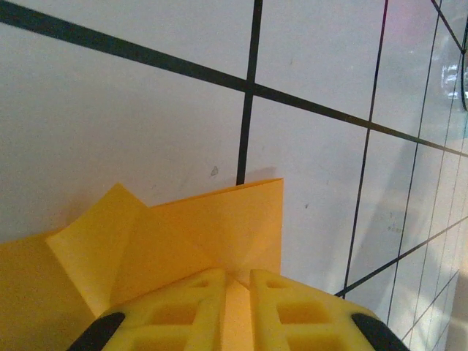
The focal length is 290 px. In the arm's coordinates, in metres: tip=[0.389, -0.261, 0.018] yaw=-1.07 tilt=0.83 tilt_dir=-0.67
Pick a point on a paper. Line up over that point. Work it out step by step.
Paper: at (198, 234)
Where the gripper would land: (231, 279)
Gap right in the picture ≈ -0.013 m
Gap up in the picture ≈ 0.020 m
Picture right, in the arm's axes = (cos(yaw), sin(yaw)) = (cos(-1.07), sin(-1.07)) = (0.480, -0.877)
Picture up, in the arm's axes = (-sin(yaw), cos(yaw)) = (0.877, 0.480)
Move = gap right * picture right + gap up * picture up = -0.013 * (0.480, -0.877) + 0.020 * (0.877, 0.480) = (0.011, 0.021) m
Target = tip + move = (0.389, -0.261) + (0.011, 0.021) = (0.400, -0.240) m
Length of the move = sqrt(0.011^2 + 0.021^2) = 0.024 m
Lined up to begin with (within 0.02 m)? 0.024 >= 0.02, so no
